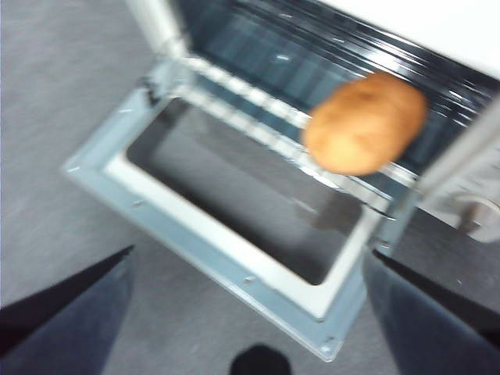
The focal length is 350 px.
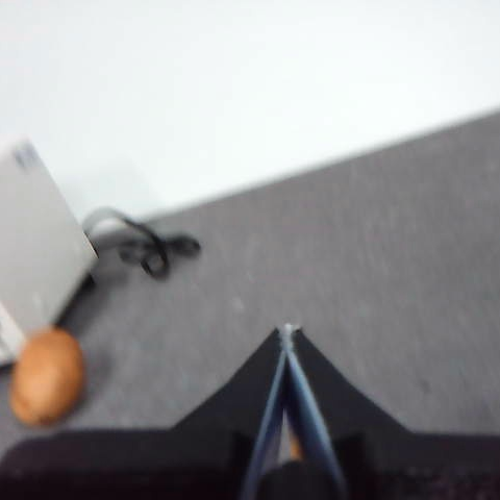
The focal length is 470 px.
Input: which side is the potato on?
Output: Left
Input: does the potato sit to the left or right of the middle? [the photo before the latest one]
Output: Right
